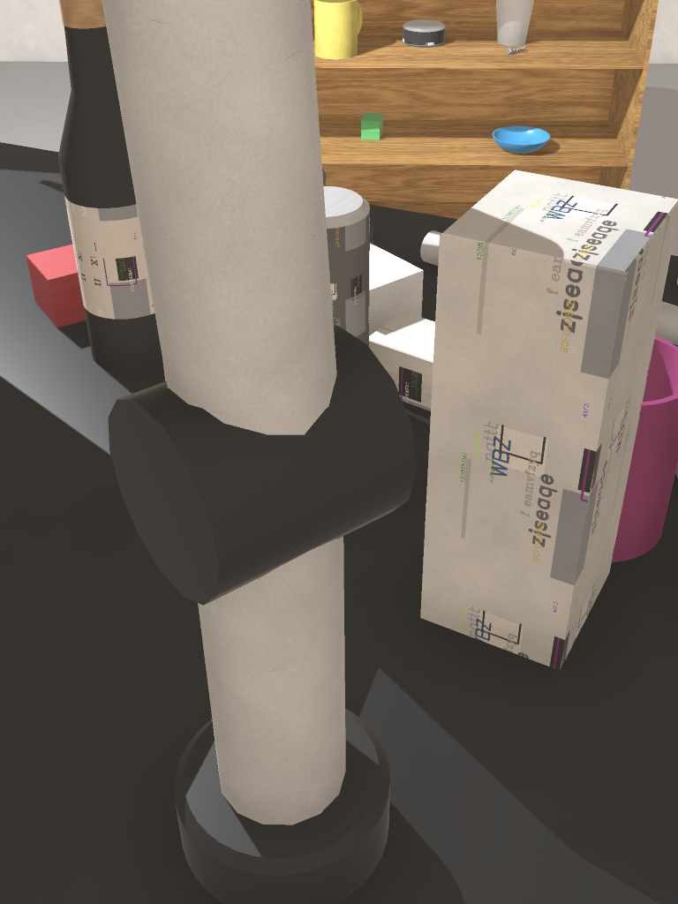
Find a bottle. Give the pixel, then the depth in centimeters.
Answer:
(104, 201), 61.6 centimeters

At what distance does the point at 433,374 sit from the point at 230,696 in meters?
0.157

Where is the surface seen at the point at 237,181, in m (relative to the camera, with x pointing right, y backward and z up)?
(-0.023, -0.234, 0.062)

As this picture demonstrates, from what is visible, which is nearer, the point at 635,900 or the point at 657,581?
the point at 635,900

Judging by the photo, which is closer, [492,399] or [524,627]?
[492,399]

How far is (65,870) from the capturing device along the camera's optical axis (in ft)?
1.281

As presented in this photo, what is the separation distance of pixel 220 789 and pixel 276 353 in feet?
0.631

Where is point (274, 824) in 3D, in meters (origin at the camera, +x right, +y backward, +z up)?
(-0.023, -0.366, -0.132)

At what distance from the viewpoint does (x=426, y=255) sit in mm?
802

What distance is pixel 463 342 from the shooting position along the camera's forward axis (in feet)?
1.315

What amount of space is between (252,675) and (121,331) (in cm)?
39.4

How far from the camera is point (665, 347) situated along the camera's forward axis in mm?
519

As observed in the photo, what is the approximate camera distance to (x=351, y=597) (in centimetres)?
51.0

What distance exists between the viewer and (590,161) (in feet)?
6.724

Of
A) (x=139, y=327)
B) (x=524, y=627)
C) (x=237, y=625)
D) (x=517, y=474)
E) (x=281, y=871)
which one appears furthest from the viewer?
(x=139, y=327)

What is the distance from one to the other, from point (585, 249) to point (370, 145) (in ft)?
6.107

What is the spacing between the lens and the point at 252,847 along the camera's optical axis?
35.9cm

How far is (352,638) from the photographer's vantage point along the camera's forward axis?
1.597ft
